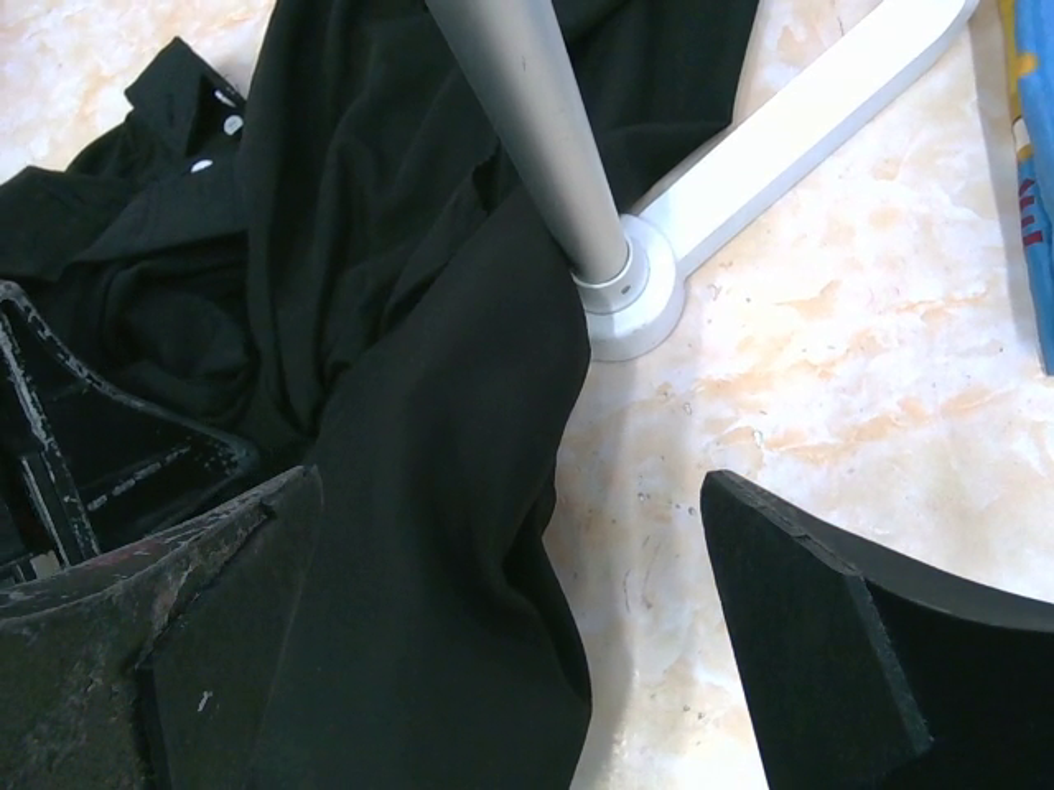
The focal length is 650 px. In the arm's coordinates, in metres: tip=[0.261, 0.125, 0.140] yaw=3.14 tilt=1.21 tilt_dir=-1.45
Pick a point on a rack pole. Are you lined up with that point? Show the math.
Rack pole: at (513, 99)
Going straight down, the gripper lands at: (609, 541)
Error right in the picture ≈ 0.010 m (measured parallel to the ground, though from here the point appears left of the landing spot)
Error up in the picture ≈ 0.083 m
Picture right, in the arm's axes = (cos(yaw), sin(yaw)) = (cos(3.14), sin(3.14)) = (-1.000, 0.002)
Picture up, in the arm's axes = (-sin(yaw), cos(yaw)) = (-0.002, -1.000)
Move = error right · picture right + error up · picture up = 0.010 · (-1.000, 0.002) + 0.083 · (-0.002, -1.000) = (-0.010, -0.083) m
New position = tip + move = (0.261, 0.125) + (-0.010, -0.083) = (0.251, 0.042) m
Length of the move = √((-0.010)² + (-0.083)²) = 0.084 m
Lined up (within 0.02 m)? 0.084 ≥ 0.02, so no
